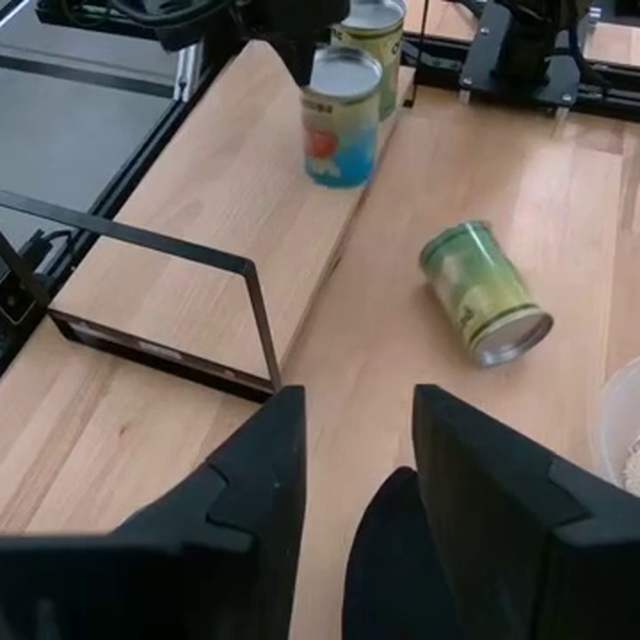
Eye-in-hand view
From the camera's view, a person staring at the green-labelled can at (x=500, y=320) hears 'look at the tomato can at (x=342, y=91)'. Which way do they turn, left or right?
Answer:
left
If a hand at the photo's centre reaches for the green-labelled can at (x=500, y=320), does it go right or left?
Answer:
right
